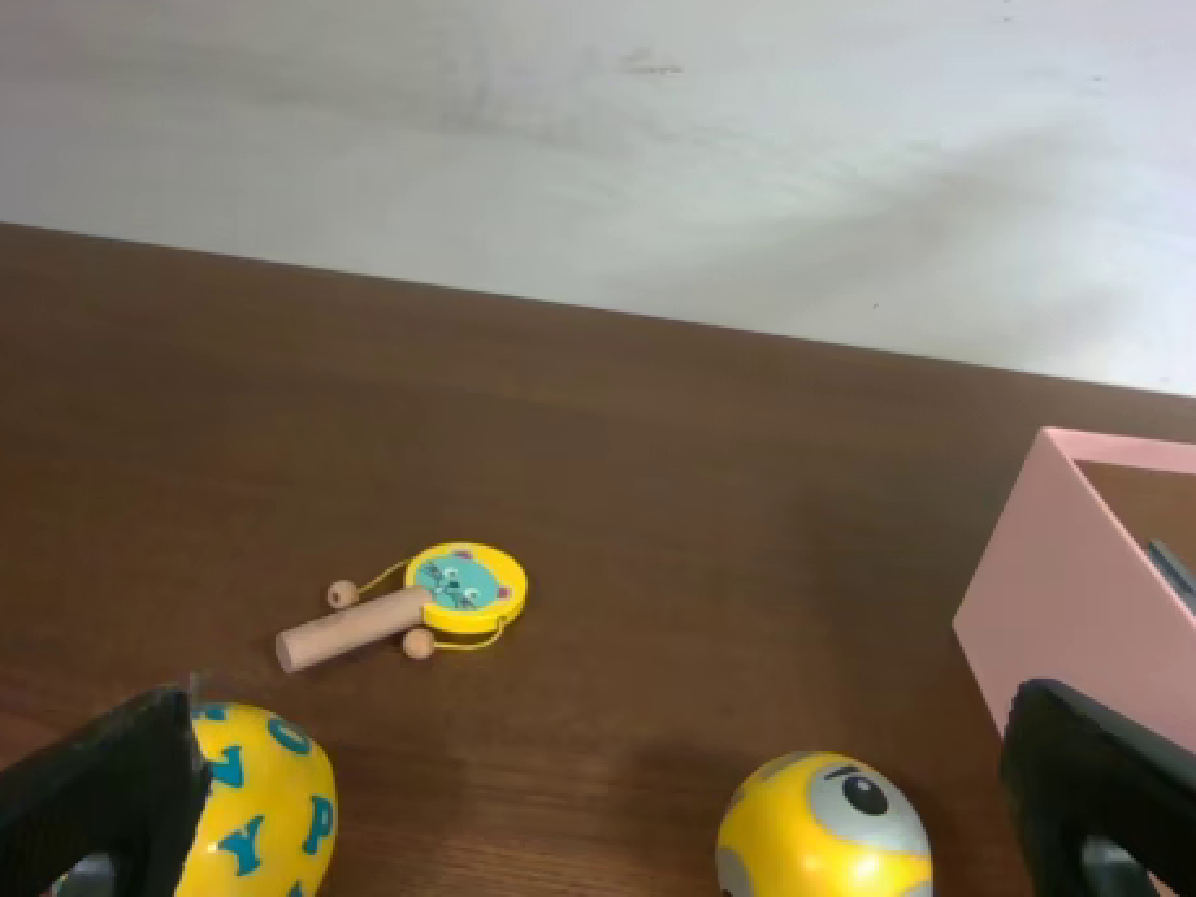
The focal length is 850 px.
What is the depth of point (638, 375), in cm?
54.3
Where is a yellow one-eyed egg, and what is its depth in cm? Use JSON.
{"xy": [820, 833], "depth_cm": 21.5}
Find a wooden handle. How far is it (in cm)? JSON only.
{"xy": [323, 638], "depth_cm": 30.2}
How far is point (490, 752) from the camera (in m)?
0.288
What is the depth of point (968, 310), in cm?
60.2
